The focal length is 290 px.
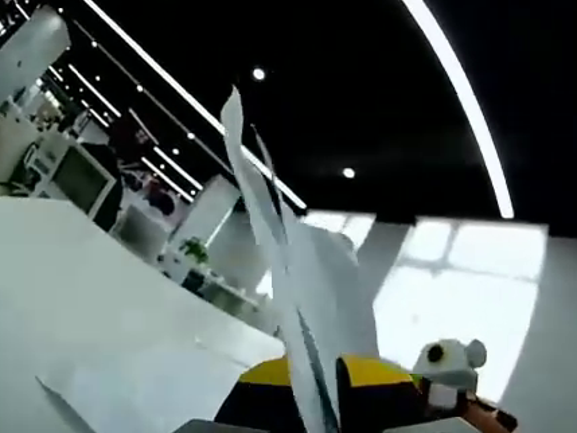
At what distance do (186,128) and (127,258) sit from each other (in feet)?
16.306

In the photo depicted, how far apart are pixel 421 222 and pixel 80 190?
3521 millimetres

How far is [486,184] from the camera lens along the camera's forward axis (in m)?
2.541

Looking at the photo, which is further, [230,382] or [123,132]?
[123,132]

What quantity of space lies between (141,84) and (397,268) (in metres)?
5.308

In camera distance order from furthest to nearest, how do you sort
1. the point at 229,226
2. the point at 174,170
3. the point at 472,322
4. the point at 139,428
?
the point at 229,226
the point at 174,170
the point at 472,322
the point at 139,428

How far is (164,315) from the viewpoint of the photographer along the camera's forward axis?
506mm

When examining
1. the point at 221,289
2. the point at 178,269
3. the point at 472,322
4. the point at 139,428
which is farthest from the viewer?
the point at 221,289

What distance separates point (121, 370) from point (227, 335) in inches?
20.89

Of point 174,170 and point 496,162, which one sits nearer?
point 496,162

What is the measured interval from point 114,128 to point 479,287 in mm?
3920

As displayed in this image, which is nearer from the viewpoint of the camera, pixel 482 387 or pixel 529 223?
pixel 482 387

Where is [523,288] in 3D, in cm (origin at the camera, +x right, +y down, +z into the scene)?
(213.0, 65.6, 186.6)

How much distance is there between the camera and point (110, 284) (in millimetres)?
434

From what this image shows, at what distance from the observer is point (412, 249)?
3151mm

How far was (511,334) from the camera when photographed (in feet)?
5.653

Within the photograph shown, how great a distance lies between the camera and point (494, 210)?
258.5cm

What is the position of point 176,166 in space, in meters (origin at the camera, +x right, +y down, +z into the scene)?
(-2.603, -1.164, 6.156)

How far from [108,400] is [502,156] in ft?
9.822

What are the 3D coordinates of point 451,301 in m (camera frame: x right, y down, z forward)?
(1.597, 0.850, 2.385)

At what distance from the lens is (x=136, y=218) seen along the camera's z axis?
86.29 inches

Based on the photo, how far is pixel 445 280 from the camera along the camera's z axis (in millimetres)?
2581

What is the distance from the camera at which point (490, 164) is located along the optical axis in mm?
1806
